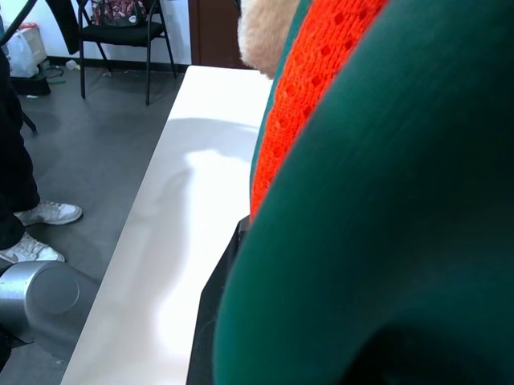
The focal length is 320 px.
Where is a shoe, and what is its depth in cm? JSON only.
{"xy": [49, 212], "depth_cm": 118.2}
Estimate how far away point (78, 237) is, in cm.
114.9
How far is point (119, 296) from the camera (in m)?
0.286
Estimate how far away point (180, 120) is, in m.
0.506
